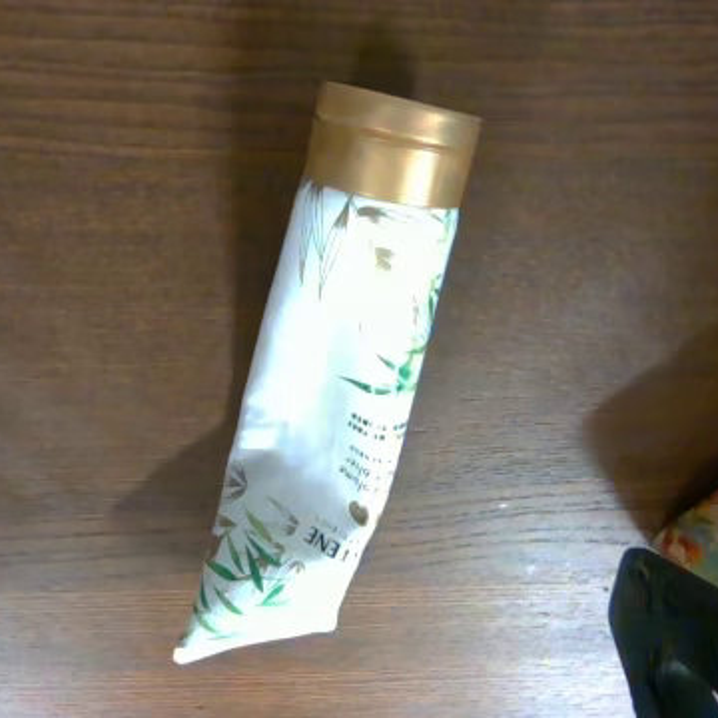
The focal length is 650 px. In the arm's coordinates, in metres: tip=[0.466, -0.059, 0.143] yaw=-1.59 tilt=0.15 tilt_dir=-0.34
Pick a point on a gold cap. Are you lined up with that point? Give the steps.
Gold cap: pixel (389, 146)
Where the gripper would land: (277, 345)
Error right in the image: about 0.029 m
Error up in the image: about 0.062 m
Image right, in the arm's axes = (cos(yaw), sin(yaw)) = (cos(-1.59), sin(-1.59)) = (-0.019, -1.000)
Image up, in the arm's axes = (-sin(yaw), cos(yaw)) = (1.000, -0.019)
Move = error right * image right + error up * image up = 0.029 * (-0.019, -1.000) + 0.062 * (1.000, -0.019) = (0.061, -0.030) m
New position = tip + move = (0.466, -0.059) + (0.061, -0.030) = (0.527, -0.089) m
Distance to move = sqrt(0.061^2 + (-0.030)^2) = 0.068 m
Lined up (within 0.02 m)? 0.068 >= 0.02, so no
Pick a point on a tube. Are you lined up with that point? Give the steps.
Tube: pixel (346, 330)
Where the gripper would land: (277, 345)
Error right in the image: about 0.020 m
Error up in the image: about 0.009 m
Image right, in the arm's axes = (cos(yaw), sin(yaw)) = (cos(-1.59), sin(-1.59)) = (-0.019, -1.000)
Image up, in the arm's axes = (-sin(yaw), cos(yaw)) = (1.000, -0.019)
Move = error right * image right + error up * image up = 0.020 * (-0.019, -1.000) + 0.009 * (1.000, -0.019) = (0.009, -0.020) m
New position = tip + move = (0.466, -0.059) + (0.009, -0.020) = (0.475, -0.079) m
Distance to move = sqrt(0.009^2 + (-0.020)^2) = 0.022 m
Lined up (within 0.02 m)? 0.022 >= 0.02, so no
